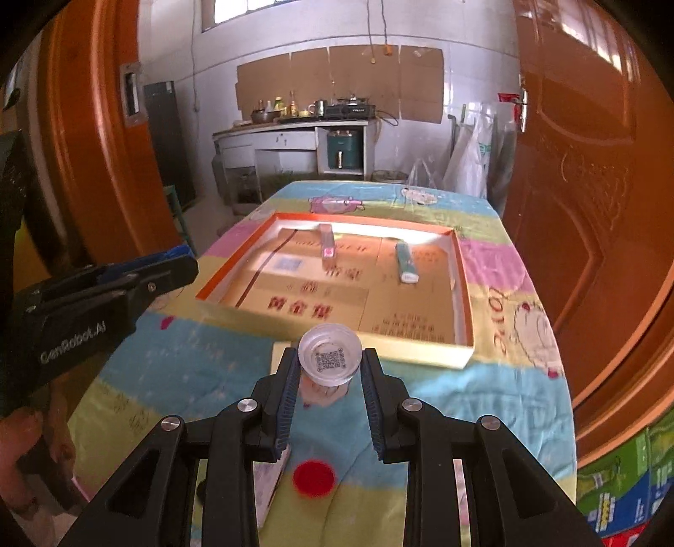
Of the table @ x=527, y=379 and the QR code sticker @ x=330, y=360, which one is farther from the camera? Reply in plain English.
Probably the table.
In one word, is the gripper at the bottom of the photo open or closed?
Open
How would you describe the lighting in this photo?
The room is lit well enough to see clearly, with daylight coming from a window at the top.
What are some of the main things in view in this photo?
Wooden doors, a colorful cloth, a shallow box, small tubes, a kitchen counter and a gripper
